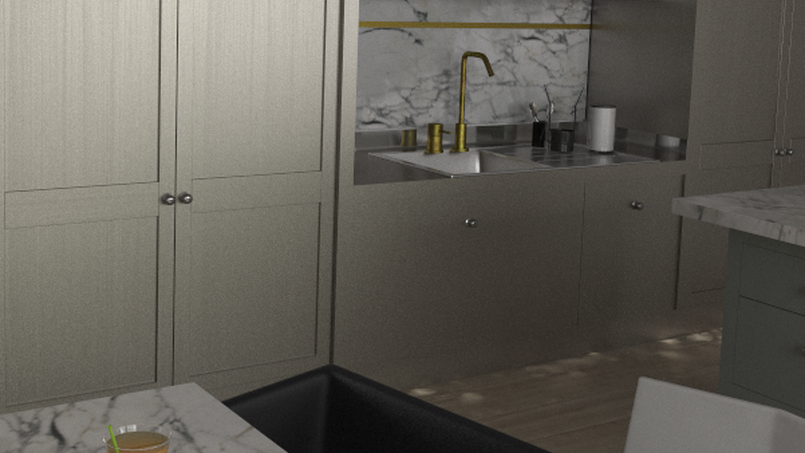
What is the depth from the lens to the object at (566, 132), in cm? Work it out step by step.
Edges: (532, 116), (616, 116)
True size across the line of sight ≈ 29.6 cm
Size in the image = 616 − 532 = 84 px
Focal length ≈ 1190 px
Distance from the camera = focal length × true size / size in the image = 1190 × 29.6 / 84 = 419.3 cm
